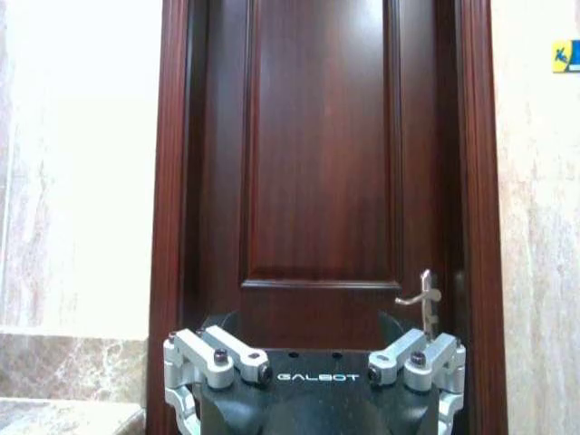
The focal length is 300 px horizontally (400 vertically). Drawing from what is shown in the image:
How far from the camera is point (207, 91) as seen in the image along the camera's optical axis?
0.85 meters

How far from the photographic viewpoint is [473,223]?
0.69 metres

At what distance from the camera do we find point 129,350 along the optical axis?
68.6 centimetres

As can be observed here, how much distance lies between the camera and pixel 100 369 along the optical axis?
683mm

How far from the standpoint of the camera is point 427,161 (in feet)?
2.70

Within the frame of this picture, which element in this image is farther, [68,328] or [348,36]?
[348,36]

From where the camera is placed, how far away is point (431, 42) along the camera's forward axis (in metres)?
0.85

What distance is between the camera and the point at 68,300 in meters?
0.72

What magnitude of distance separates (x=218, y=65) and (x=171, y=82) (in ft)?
0.55

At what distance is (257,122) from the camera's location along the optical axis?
848 mm

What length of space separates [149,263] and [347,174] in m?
0.55

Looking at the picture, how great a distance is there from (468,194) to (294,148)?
1.480 feet

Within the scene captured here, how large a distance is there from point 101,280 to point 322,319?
1.847 feet

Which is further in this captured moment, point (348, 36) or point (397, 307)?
point (348, 36)

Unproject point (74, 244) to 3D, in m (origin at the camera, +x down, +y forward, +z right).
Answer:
(0.047, 0.734, -0.553)

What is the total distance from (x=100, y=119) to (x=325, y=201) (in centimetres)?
61.9

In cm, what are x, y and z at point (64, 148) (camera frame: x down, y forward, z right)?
(-13.9, 76.0, -59.9)

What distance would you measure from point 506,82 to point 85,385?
45.54 inches

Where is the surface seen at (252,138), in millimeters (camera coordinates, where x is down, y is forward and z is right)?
(-174, 844, -122)

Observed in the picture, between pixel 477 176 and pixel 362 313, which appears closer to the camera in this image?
pixel 477 176

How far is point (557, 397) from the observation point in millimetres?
663
